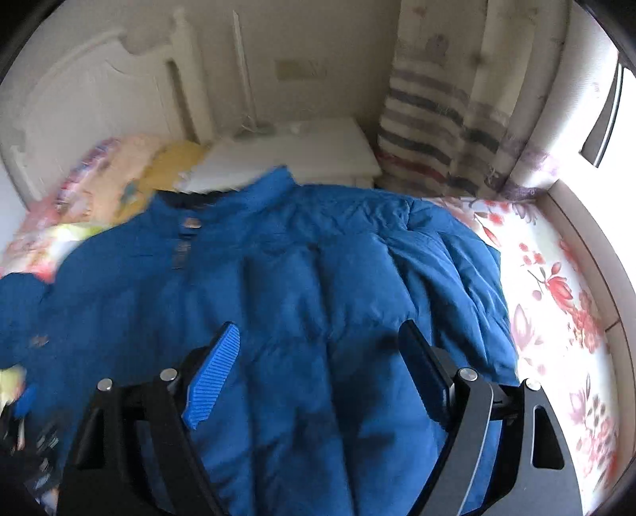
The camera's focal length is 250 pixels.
Quick one: depth of the spot at pixel column 438, row 294?
13.5 cm.
For the log: distance between the spot at pixel column 433, row 359 and the spot at pixel column 384, row 71?
92.7 cm.
How far is the spot at pixel column 433, row 359 from where the picture was taken?
8.1 cm.
